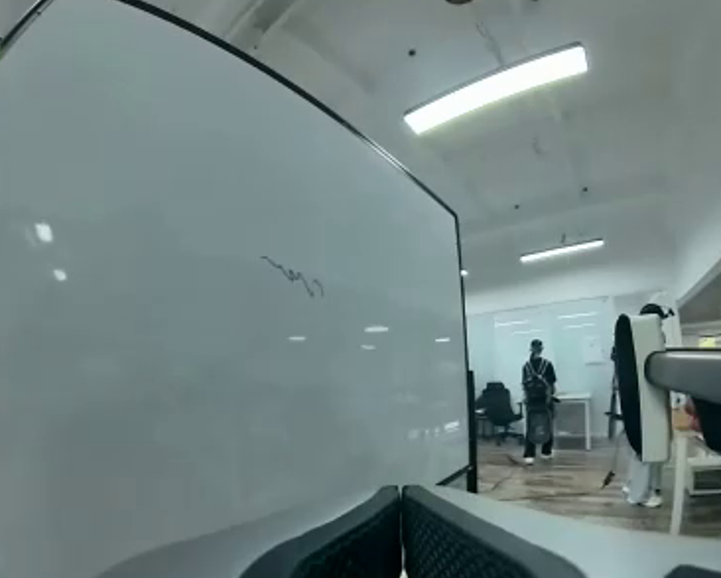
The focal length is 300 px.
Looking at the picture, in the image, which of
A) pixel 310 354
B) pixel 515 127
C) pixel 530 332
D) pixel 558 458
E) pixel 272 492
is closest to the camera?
pixel 272 492

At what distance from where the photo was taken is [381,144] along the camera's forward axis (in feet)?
10.05

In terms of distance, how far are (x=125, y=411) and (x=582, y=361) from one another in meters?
5.11

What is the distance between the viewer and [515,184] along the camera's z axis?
11.649 feet

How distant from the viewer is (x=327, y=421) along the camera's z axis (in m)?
0.49

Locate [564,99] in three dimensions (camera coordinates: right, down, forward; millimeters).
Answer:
(1822, -1866, 2267)

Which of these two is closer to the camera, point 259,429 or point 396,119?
point 259,429

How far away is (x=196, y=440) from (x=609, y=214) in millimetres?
5457

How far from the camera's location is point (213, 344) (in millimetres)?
390

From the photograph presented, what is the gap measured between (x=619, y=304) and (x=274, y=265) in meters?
5.01

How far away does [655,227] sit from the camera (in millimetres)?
3258

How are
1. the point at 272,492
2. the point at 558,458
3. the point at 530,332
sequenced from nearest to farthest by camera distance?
the point at 272,492
the point at 558,458
the point at 530,332

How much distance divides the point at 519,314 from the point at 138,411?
5164mm

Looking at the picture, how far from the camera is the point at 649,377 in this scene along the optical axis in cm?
13.8

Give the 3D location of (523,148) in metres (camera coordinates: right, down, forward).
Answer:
(1.749, -1.624, 2.973)

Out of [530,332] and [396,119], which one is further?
[530,332]

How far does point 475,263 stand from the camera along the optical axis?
5.16 metres

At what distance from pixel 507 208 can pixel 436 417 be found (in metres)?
4.13

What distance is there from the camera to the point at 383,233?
72.2 cm

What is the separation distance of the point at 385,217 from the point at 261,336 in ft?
1.45

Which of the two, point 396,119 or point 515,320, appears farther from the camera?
point 515,320

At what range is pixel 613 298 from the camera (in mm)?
3592

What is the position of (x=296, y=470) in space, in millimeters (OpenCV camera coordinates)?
(-111, 290, 423)
